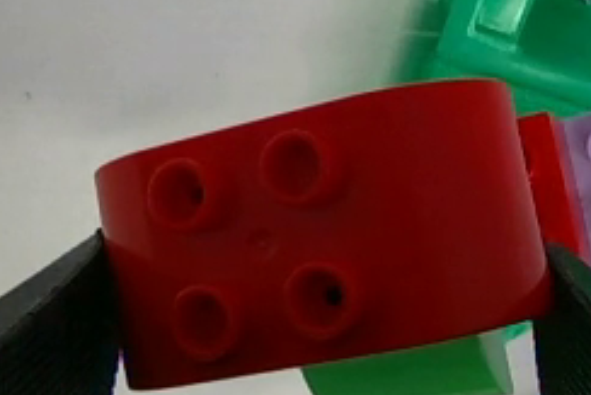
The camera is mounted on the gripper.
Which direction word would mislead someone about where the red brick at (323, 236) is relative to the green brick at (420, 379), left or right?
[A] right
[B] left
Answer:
A
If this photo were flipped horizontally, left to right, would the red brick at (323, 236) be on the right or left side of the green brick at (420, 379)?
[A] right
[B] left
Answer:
A
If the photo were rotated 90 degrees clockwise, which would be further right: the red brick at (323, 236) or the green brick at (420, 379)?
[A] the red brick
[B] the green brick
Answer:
A
